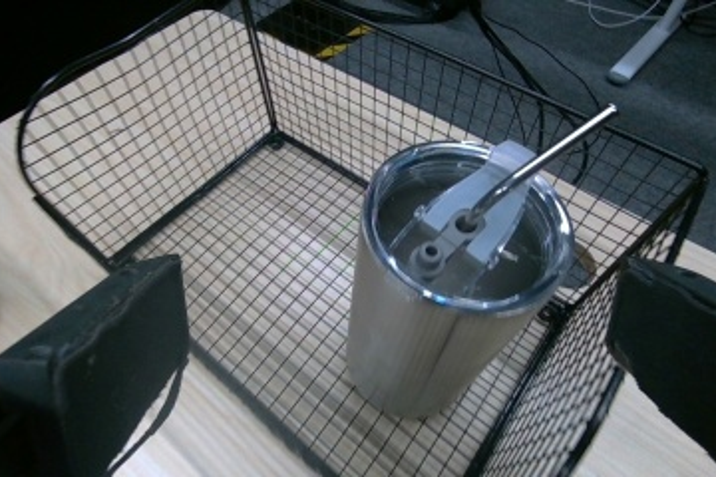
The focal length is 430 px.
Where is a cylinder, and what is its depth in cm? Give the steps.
Position in the image: (430, 332)
Edges: (356, 271), (552, 293)
Apparent span = sqrt((552 - 356)^2 + (293 - 271)^2) = 197 px
True span ≈ 7.9 cm
Distance from the camera = focal length * true span / apparent span = 430 * 7.9 / 197 = 17.2 cm
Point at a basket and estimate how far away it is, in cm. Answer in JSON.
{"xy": [207, 138], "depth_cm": 44.7}
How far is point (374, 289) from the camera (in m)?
0.181
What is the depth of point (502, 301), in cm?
16.1
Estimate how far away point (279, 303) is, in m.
0.343
